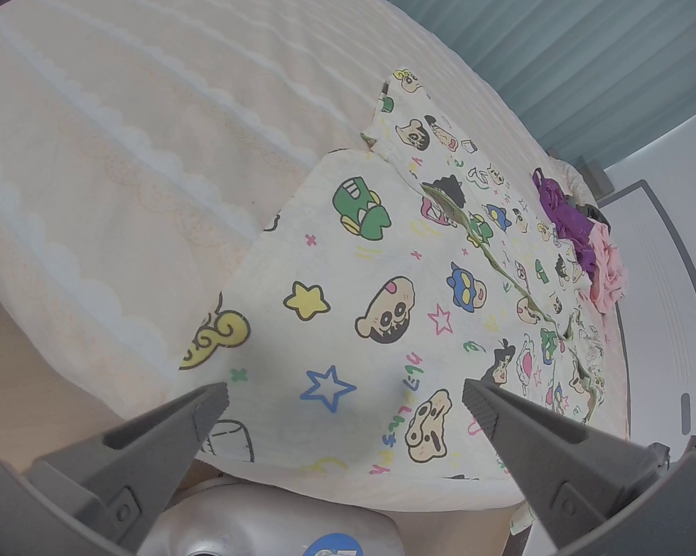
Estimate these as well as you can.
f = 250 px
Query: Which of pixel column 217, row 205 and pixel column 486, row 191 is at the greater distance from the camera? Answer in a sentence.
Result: Checking pixel column 217, row 205 against pixel column 486, row 191, the farther from the camera turns out to be pixel column 486, row 191.
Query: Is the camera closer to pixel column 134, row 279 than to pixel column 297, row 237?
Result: yes
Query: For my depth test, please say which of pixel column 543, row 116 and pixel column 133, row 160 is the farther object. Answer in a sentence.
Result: In this photo, of pixel column 543, row 116 and pixel column 133, row 160, the more distant one is pixel column 543, row 116.
